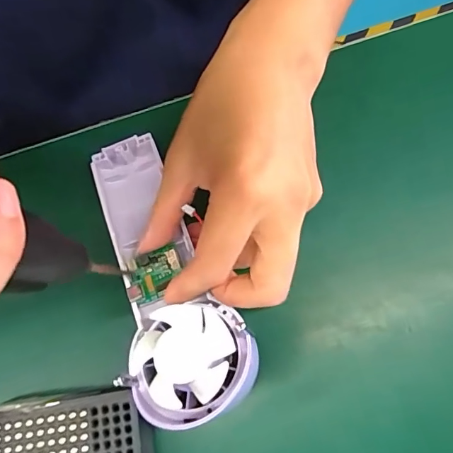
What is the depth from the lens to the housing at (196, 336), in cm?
23.8
